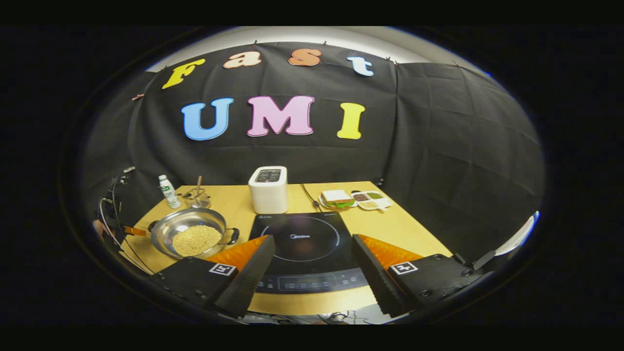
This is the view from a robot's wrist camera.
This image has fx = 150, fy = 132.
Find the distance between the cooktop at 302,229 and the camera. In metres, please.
0.395 m
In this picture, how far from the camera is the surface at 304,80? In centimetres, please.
60.7 cm
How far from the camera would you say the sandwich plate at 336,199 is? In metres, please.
0.557 m
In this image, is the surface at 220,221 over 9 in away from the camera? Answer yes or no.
Yes
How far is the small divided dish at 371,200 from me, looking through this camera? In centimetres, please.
60.6 cm
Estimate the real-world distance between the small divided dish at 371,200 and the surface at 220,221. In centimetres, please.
59.5 cm
